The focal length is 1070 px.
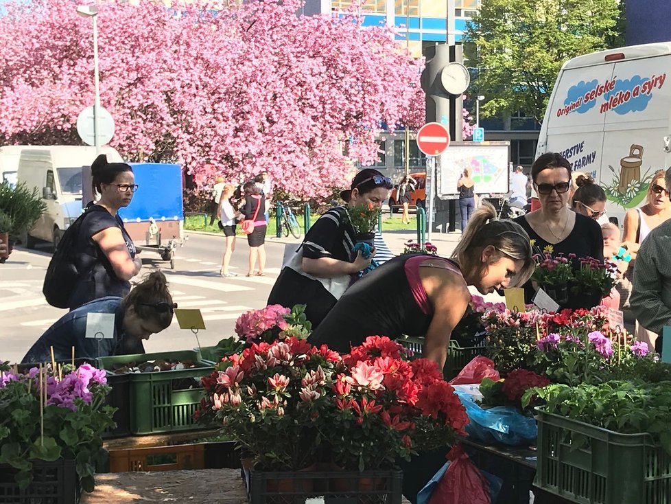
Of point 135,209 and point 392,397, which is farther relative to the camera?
point 135,209

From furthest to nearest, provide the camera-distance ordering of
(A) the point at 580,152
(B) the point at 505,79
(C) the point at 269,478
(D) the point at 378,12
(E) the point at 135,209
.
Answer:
(D) the point at 378,12 > (B) the point at 505,79 > (E) the point at 135,209 > (A) the point at 580,152 > (C) the point at 269,478

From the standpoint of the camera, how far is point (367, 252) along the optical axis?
5871 mm

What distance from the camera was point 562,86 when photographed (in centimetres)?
1295

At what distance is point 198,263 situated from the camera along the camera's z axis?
21.7 metres

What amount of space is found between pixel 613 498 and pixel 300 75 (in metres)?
33.5

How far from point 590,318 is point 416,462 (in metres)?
0.93

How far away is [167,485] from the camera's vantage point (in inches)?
139

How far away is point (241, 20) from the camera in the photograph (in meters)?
37.5

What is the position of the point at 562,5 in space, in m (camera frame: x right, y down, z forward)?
(11.65, -12.60, 54.97)

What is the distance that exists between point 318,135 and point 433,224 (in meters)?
8.93

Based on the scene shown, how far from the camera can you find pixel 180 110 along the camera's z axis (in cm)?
3488

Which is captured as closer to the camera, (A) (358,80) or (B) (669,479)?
(B) (669,479)

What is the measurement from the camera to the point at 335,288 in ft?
19.4

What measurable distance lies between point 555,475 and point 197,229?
29.0 m

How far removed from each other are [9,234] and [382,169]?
63.2 meters

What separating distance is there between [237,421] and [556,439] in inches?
37.5

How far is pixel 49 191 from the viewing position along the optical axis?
22.5m

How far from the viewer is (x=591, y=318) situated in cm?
443

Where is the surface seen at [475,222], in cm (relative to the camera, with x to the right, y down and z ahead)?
(54, -12, 416)

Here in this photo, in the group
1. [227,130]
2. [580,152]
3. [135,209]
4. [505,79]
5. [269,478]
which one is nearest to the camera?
[269,478]

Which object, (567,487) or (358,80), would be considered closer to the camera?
(567,487)

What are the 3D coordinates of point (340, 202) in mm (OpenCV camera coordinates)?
(36, -341, 7457)
